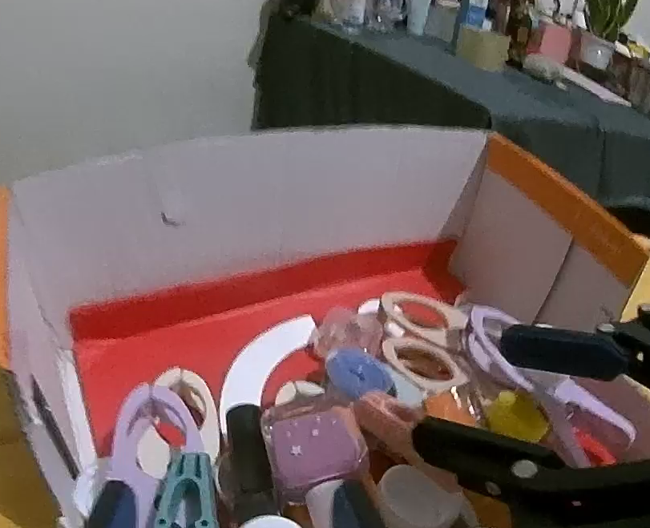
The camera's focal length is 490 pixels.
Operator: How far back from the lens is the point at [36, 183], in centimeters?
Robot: I'd estimate 18.5 cm.
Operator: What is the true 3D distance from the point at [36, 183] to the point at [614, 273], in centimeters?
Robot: I get 28.4 cm.
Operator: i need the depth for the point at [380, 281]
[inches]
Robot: The camera is 12.9 in from the point at [380, 281].
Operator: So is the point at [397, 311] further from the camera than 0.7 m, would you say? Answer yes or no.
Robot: no
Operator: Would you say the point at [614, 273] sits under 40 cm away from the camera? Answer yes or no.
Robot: yes
